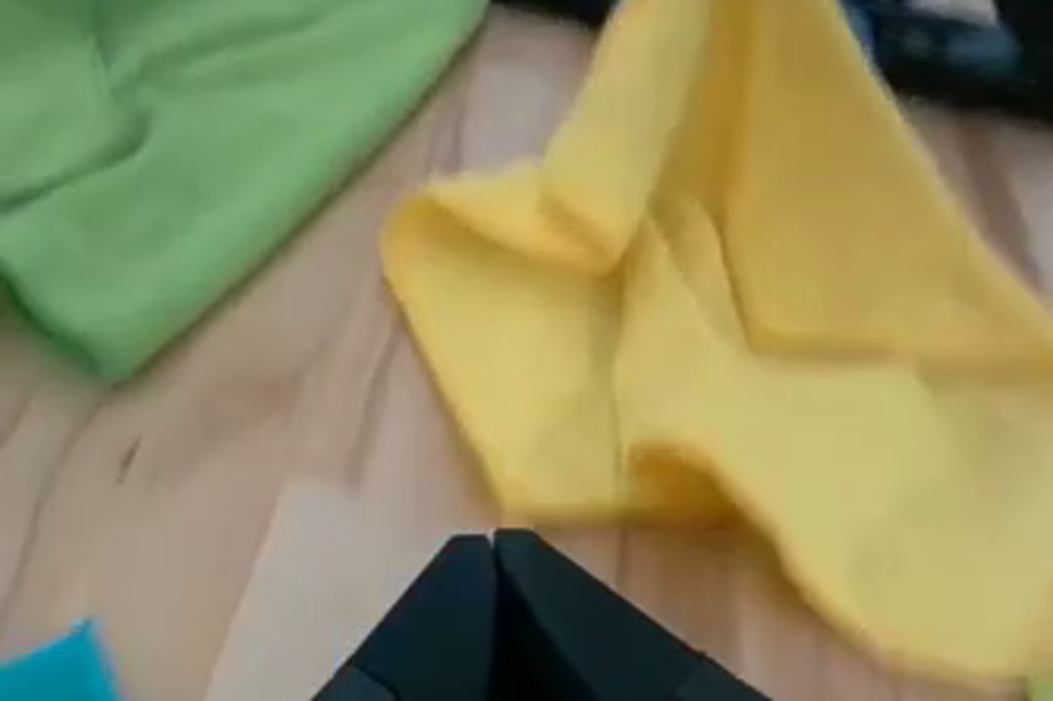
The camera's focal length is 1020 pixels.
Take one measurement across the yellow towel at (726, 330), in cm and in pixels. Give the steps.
True span ≈ 20.5 cm
Edge pixels: (569, 117), (986, 680)
Span in pixels = sqrt((986 - 569)^2 + (680 - 117)^2) = 701 px
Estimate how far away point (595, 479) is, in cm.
29.7
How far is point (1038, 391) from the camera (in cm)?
35.3
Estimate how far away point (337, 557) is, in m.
0.275
